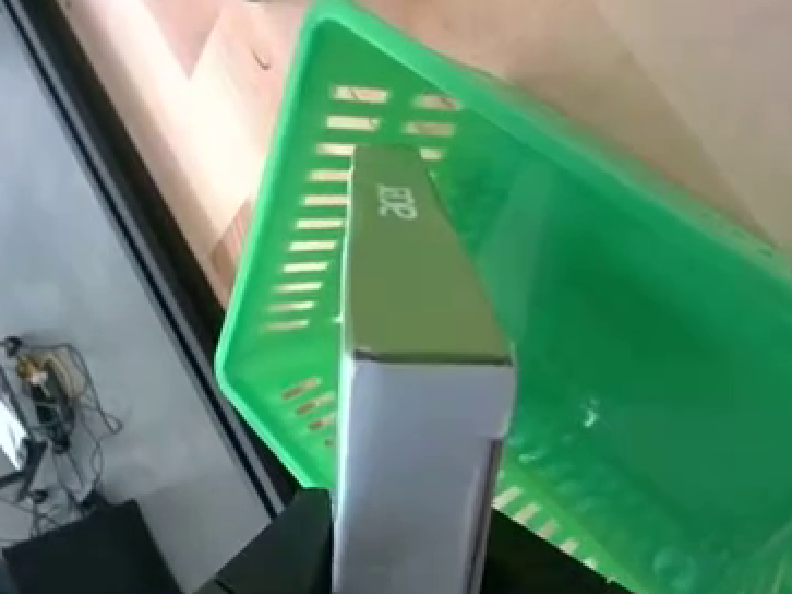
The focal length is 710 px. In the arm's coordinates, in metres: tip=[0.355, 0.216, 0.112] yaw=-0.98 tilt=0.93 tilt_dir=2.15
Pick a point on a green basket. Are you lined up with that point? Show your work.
Green basket: at (666, 437)
Going straight down, the gripper lands at: (707, 391)
Offset right in the image: about -0.009 m
Offset up in the image: about -0.015 m
Image right, in the arm's axes = (cos(yaw), sin(yaw)) = (cos(-0.98), sin(-0.98)) = (0.557, -0.830)
Image up, in the arm's axes = (-sin(yaw), cos(yaw)) = (0.830, 0.557)
Move = offset right * image right + offset up * image up = -0.009 * (0.557, -0.830) + (-0.015) * (0.830, 0.557) = (-0.017, -0.001) m
Target = tip + move = (0.355, 0.216) + (-0.017, -0.001) = (0.338, 0.215) m
Distance to move = sqrt((-0.017)^2 + (-0.001)^2) = 0.017 m
Lined up (within 0.02 m)? 0.017 < 0.02, so yes
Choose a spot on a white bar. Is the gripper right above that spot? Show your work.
White bar: at (415, 370)
Going straight down, the gripper lands at: (707, 391)
Offset right in the image: about 0.031 m (as if seen from straight overhead; perspective puts the point's pixel left of the landing spot)
Offset up in the image: about 0.037 m
Image right, in the arm's axes = (cos(yaw), sin(yaw)) = (cos(-0.98), sin(-0.98)) = (0.557, -0.830)
Image up, in the arm's axes = (-sin(yaw), cos(yaw)) = (0.830, 0.557)
Move = offset right * image right + offset up * image up = 0.031 * (0.557, -0.830) + 0.037 * (0.830, 0.557) = (0.048, -0.005) m
Target = tip + move = (0.355, 0.216) + (0.048, -0.005) = (0.403, 0.211) m
Distance to move = sqrt(0.048^2 + (-0.005)^2) = 0.048 m
Lined up (within 0.02 m)? 0.048 >= 0.02, so no
